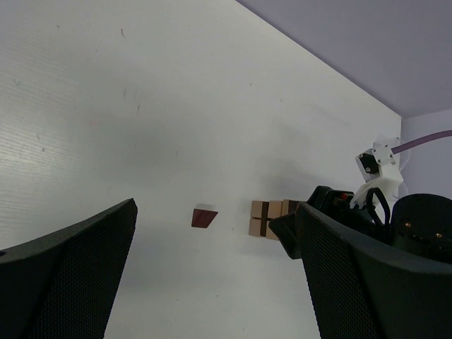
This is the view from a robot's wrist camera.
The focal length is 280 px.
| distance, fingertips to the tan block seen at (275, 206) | 323 mm |
